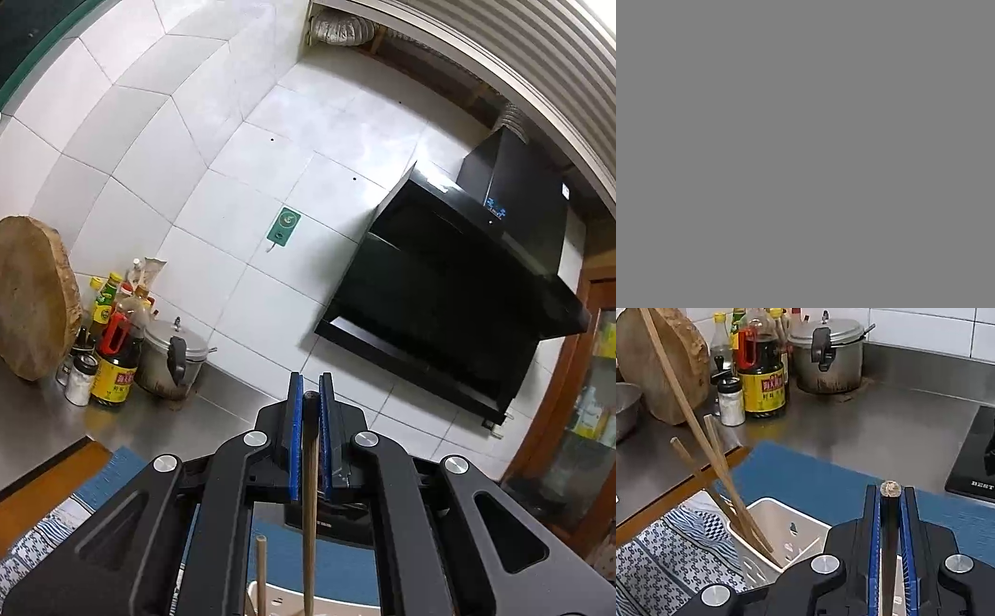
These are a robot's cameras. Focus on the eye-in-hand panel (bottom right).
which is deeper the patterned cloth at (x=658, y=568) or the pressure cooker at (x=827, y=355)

Given the patterned cloth at (x=658, y=568) and the pressure cooker at (x=827, y=355), the farther one from the lens is the pressure cooker.

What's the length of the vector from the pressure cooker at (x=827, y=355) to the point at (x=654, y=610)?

Straight-line distance, the pressure cooker at (x=827, y=355) to the point at (x=654, y=610): 668 millimeters.

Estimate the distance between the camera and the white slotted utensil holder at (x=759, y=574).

The z-distance from the camera to the white slotted utensil holder at (x=759, y=574) is 305 millimeters.

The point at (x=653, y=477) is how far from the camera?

The camera is separated from the point at (x=653, y=477) by 677 millimeters.

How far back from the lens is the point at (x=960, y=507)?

Seen from the camera, the point at (x=960, y=507) lies at a depth of 491 millimeters.

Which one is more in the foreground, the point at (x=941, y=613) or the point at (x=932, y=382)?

Of the point at (x=941, y=613) and the point at (x=932, y=382), the lower depth value goes to the point at (x=941, y=613).

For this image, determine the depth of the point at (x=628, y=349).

The distance from the camera to the point at (x=628, y=349) is 841 millimeters.

